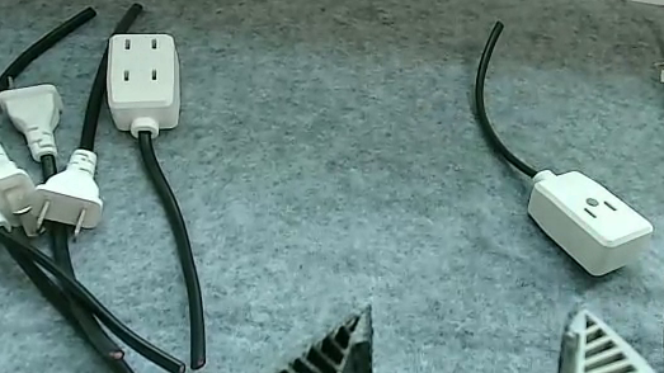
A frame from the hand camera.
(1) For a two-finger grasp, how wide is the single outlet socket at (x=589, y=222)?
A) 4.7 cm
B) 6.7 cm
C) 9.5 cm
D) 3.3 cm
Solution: D) 3.3 cm
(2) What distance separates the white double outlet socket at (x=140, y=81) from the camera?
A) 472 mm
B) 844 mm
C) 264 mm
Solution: C) 264 mm
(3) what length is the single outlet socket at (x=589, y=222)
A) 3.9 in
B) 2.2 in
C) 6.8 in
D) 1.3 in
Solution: B) 2.2 in
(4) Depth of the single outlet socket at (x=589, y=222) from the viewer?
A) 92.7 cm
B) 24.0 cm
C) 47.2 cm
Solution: B) 24.0 cm
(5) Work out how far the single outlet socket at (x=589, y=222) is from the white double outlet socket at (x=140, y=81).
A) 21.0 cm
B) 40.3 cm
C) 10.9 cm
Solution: A) 21.0 cm
